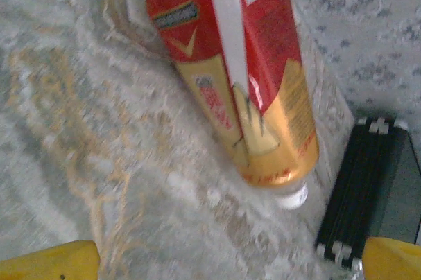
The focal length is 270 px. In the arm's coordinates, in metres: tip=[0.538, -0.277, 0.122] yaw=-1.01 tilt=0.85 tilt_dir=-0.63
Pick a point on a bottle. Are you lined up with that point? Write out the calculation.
Bottle: pixel (257, 89)
Spot straight below the gripper: (109, 193)
Error right in the image ≈ 0.055 m
Error up in the image ≈ 0.059 m
Image right, in the arm's axes = (cos(yaw), sin(yaw)) = (cos(-1.01), sin(-1.01)) = (0.532, -0.847)
Image up, in the arm's axes = (-sin(yaw), cos(yaw)) = (0.847, 0.532)
Move = error right * image right + error up * image up = 0.055 * (0.532, -0.847) + 0.059 * (0.847, 0.532) = (0.079, -0.015) m
New position = tip + move = (0.538, -0.277) + (0.079, -0.015) = (0.617, -0.292) m
Distance to move = sqrt(0.079^2 + (-0.015)^2) = 0.080 m
Lined up (within 0.02 m)? 0.080 >= 0.02, so no
